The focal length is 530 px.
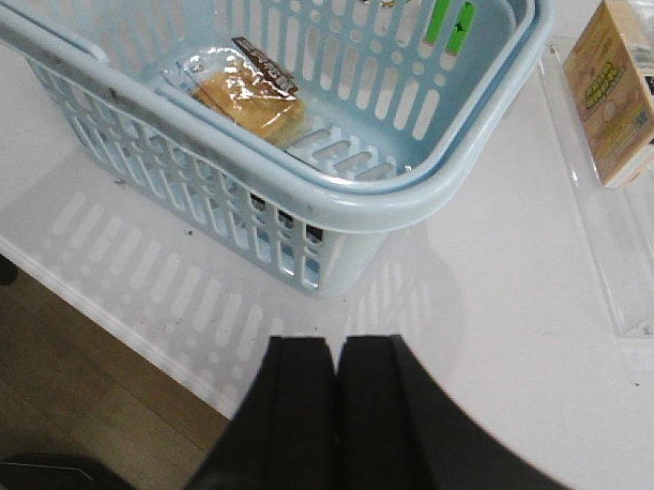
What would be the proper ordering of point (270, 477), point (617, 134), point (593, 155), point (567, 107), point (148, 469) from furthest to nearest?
1. point (148, 469)
2. point (567, 107)
3. point (593, 155)
4. point (617, 134)
5. point (270, 477)

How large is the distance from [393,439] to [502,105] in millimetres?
226

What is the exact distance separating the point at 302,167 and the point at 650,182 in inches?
16.13

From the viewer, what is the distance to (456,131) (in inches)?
9.98

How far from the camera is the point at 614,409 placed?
387mm

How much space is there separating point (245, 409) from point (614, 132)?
0.475 meters

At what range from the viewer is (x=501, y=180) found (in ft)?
1.576

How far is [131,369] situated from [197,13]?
0.890 meters

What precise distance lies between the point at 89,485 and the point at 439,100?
101.6 centimetres

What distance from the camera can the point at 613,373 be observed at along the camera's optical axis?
1.313 ft

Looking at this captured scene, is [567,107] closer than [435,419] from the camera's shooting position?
No

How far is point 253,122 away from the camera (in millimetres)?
412

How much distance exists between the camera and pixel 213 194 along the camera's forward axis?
0.332 meters

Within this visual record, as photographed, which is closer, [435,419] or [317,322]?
[435,419]

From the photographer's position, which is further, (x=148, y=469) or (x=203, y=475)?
(x=148, y=469)

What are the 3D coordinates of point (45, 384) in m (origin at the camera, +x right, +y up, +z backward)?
(-0.591, -0.293, -1.122)

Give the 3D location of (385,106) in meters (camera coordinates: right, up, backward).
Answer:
(0.052, 0.123, -0.465)

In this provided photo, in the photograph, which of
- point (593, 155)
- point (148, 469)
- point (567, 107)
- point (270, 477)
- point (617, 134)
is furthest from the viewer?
point (148, 469)

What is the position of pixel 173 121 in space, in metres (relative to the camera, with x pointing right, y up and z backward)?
(-0.070, 0.057, -0.241)

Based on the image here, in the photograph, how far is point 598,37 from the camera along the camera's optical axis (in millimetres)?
492

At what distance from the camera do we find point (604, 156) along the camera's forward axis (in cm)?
47.6

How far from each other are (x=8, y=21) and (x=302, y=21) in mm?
231

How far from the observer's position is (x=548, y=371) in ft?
1.298
